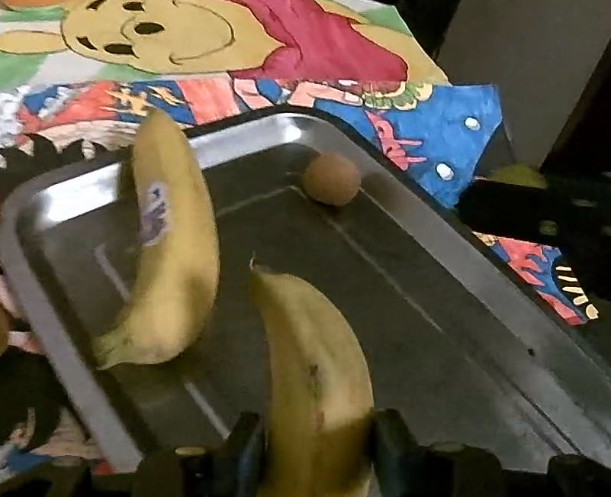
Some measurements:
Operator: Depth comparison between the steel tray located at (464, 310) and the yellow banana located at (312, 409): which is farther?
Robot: the steel tray
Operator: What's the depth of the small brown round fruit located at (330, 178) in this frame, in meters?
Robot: roughly 0.285 m
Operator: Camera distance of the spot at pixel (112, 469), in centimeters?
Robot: roughly 16.4 cm
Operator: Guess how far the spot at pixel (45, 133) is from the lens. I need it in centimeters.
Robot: roughly 29.3 cm
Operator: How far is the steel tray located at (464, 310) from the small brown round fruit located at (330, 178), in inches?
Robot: roughly 3.7 in
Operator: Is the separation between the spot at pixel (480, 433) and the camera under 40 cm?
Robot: yes
